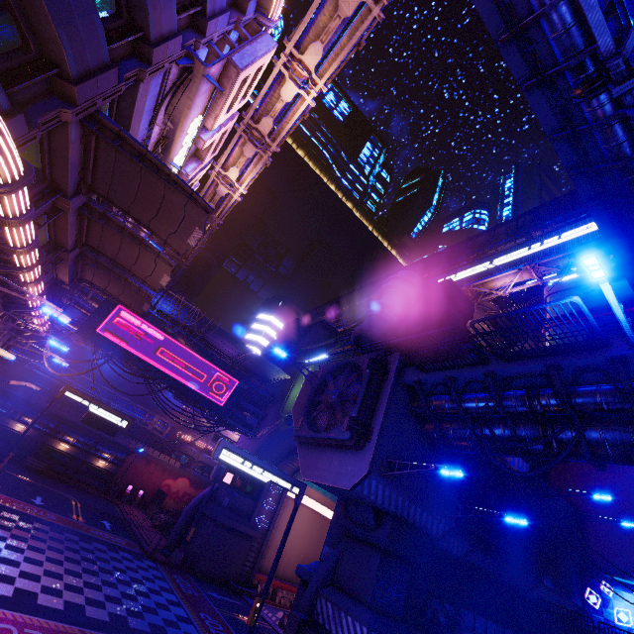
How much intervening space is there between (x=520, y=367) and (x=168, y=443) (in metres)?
52.6

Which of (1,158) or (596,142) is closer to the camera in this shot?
(1,158)

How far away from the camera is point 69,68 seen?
7586mm

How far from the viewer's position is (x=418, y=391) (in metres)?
13.6

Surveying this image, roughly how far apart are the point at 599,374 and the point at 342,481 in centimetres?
938

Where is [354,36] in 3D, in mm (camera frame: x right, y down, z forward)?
(1717, -12978, 14648)

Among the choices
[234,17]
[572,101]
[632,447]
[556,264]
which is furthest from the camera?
[556,264]

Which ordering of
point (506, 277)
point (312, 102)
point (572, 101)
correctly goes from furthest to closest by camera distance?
1. point (506, 277)
2. point (312, 102)
3. point (572, 101)

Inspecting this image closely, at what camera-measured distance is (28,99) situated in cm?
755

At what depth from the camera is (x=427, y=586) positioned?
15.2m

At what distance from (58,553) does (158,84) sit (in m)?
23.0

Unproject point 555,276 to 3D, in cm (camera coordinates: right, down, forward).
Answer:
(2842, -479, 3781)

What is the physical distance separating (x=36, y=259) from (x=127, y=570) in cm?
1896

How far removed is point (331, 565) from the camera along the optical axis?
49.6 ft

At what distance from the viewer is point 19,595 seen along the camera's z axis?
11.6 m

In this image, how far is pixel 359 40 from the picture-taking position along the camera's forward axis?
603 inches

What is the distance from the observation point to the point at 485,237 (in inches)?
1759

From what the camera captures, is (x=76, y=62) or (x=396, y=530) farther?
(x=396, y=530)

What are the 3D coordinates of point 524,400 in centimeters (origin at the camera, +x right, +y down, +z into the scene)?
(705, 284, 1077)

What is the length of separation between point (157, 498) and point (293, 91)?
4767 cm

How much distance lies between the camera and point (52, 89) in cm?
794

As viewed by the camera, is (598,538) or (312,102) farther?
(598,538)

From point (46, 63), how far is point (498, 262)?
150 ft
